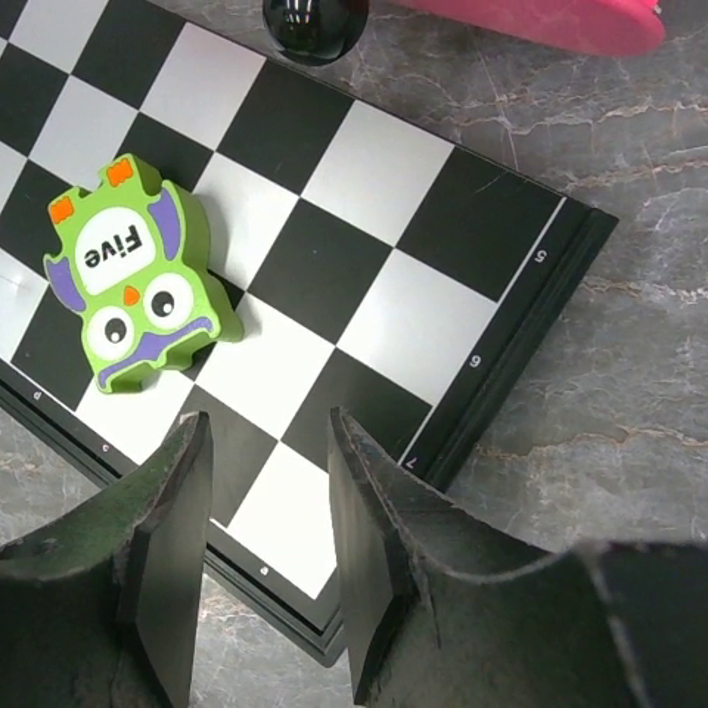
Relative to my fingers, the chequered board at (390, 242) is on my right.
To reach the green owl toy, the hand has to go left.
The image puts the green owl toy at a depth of eight inches.
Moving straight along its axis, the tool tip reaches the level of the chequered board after three inches.
